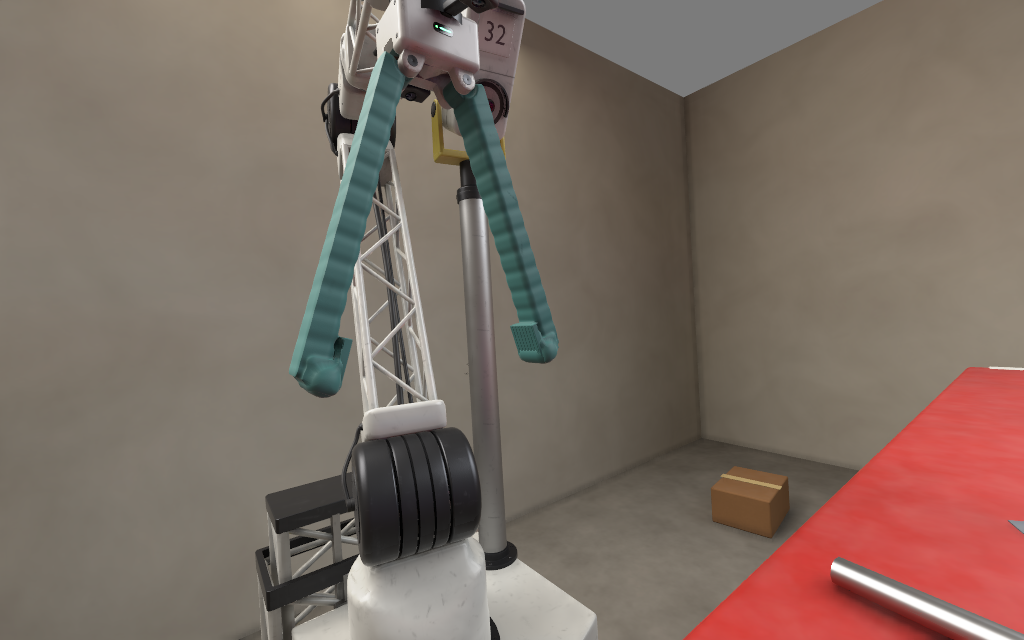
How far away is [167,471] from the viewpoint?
1252mm

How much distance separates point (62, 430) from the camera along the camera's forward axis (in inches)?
44.20

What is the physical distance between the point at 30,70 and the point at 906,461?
206.4 centimetres

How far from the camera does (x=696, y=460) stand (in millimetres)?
2668

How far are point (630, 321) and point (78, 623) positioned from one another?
2584 millimetres

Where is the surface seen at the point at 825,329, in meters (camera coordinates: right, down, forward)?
(1.866, 0.057, 2.463)

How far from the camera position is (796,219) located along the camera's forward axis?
255.1cm

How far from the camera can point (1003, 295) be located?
75.36 inches

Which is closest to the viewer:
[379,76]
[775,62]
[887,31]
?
[379,76]

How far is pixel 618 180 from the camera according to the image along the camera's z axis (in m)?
2.60

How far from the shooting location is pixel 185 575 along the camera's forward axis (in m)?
1.27

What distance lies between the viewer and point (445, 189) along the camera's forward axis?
6.077 ft

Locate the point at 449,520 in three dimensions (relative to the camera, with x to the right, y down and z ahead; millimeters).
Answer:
(-76, 244, 504)

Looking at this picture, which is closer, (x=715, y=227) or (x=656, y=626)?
(x=656, y=626)

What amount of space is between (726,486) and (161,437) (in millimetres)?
2184

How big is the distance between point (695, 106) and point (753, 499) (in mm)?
2653

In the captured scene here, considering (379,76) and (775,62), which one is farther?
(775,62)

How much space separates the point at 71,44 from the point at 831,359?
351.9 cm

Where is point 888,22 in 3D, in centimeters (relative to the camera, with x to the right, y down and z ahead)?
(197.8, -156.3, 217.5)

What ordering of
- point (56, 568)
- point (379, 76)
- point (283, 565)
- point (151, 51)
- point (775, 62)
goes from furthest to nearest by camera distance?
point (775, 62) > point (151, 51) > point (56, 568) > point (283, 565) > point (379, 76)

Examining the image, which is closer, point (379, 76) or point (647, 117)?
point (379, 76)

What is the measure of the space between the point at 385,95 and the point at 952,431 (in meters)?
0.91

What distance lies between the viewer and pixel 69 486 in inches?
44.41
